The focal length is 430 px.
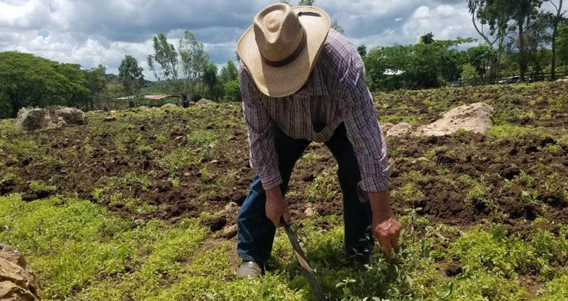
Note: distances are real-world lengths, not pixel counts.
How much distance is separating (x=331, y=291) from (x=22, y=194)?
5248 millimetres

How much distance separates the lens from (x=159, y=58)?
5253 cm

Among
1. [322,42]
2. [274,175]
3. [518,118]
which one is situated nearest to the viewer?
[322,42]

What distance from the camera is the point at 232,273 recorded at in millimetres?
3637

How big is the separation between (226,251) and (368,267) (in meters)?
1.74

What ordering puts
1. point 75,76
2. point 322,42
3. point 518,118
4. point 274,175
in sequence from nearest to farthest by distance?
1. point 322,42
2. point 274,175
3. point 518,118
4. point 75,76

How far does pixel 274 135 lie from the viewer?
10.6 ft

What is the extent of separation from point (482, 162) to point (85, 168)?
6482mm

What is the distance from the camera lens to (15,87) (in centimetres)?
4522

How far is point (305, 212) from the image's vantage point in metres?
4.88

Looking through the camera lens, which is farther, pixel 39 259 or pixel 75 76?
pixel 75 76

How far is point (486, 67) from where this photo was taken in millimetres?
43594

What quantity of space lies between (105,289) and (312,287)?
5.97 ft

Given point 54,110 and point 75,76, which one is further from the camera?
point 75,76

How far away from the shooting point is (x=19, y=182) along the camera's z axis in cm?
689

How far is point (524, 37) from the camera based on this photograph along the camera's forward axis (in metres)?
34.9

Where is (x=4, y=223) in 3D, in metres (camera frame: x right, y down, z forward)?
(-3.34, 0.87, 5.13)

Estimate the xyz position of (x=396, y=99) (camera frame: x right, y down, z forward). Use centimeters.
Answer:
(423, -190, 1616)

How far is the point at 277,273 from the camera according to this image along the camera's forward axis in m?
3.44

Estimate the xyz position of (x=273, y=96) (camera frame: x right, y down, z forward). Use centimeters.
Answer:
(-6, -33, 261)

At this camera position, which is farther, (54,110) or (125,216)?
(54,110)

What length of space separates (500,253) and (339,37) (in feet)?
7.21

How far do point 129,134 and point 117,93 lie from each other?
61.0 m
